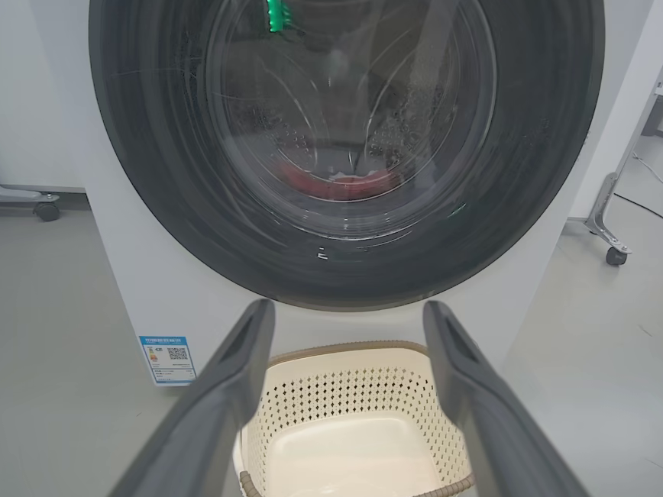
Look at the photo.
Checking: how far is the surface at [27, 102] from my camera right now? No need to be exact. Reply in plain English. The depth is 38in.
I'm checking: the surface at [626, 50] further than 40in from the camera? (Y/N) N
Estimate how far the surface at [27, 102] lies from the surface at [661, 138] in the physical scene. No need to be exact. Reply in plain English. Estimated: 144in.
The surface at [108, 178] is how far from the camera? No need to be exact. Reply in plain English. Its depth is about 16in.
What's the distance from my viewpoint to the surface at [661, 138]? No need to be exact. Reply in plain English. 103in.
